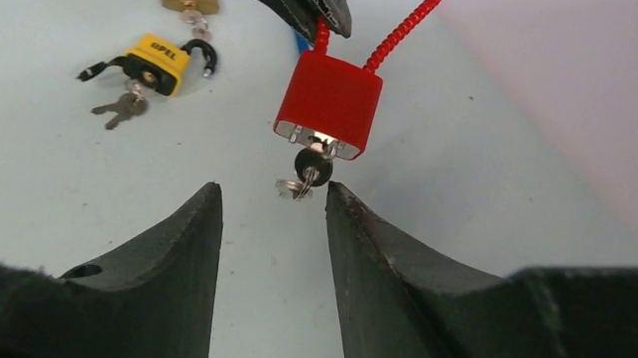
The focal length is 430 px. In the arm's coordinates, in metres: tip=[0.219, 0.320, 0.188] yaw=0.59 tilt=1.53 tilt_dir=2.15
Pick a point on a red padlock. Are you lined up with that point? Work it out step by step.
Red padlock: at (331, 98)
Where the gripper would land, going straight down: (175, 315)
Error right in the image ≈ 0.012 m
Error up in the image ≈ 0.027 m
Image right, in the arm's axes = (cos(yaw), sin(yaw)) = (cos(0.59), sin(0.59)) = (0.831, 0.556)
Image up, in the arm's axes = (-sin(yaw), cos(yaw)) = (-0.556, 0.831)
Move = error right * image right + error up * image up = 0.012 * (0.831, 0.556) + 0.027 * (-0.556, 0.831) = (-0.005, 0.029) m
New position = tip + move = (0.219, 0.320) + (-0.005, 0.029) = (0.214, 0.349) m
Distance to move = sqrt((-0.005)^2 + 0.029^2) = 0.029 m
Lined up (within 0.02 m)? 0.029 >= 0.02, so no
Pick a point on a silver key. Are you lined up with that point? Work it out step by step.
Silver key: at (130, 106)
Where the gripper would land, going straight down: (175, 315)
Error right in the image ≈ -0.060 m
Error up in the image ≈ 0.153 m
Image right, in the arm's axes = (cos(yaw), sin(yaw)) = (cos(0.59), sin(0.59)) = (0.831, 0.556)
Image up, in the arm's axes = (-sin(yaw), cos(yaw)) = (-0.556, 0.831)
Move = error right * image right + error up * image up = -0.060 * (0.831, 0.556) + 0.153 * (-0.556, 0.831) = (-0.135, 0.094) m
New position = tip + move = (0.219, 0.320) + (-0.135, 0.094) = (0.084, 0.414) m
Distance to move = sqrt((-0.135)^2 + 0.094^2) = 0.165 m
Lined up (within 0.02 m)? 0.165 >= 0.02, so no
